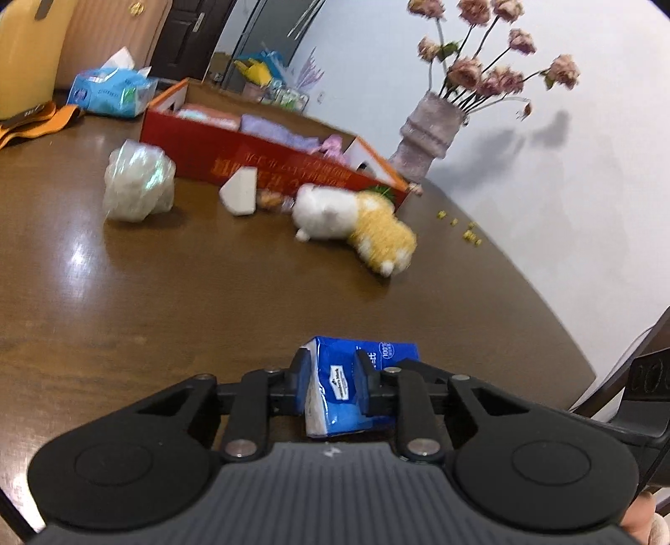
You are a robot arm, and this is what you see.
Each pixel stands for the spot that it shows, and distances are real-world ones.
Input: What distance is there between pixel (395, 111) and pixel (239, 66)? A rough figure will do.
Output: Approx. 2011 mm.
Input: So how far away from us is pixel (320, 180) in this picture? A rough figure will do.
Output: Approx. 344 mm.
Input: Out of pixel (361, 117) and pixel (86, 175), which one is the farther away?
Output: Pixel (361, 117).
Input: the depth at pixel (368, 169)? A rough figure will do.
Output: Approx. 482 mm.
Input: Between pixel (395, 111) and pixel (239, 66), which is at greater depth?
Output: Pixel (239, 66).
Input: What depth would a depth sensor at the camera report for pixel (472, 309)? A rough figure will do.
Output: Approx. 385 mm.
